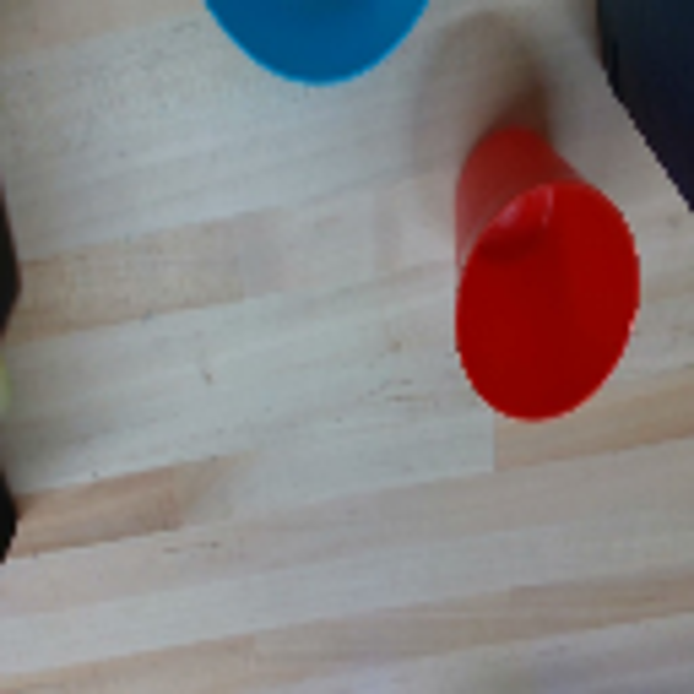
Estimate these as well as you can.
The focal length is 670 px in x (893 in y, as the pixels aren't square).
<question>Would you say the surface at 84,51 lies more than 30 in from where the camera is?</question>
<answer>nope</answer>
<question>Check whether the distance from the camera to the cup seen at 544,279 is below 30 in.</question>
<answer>yep</answer>
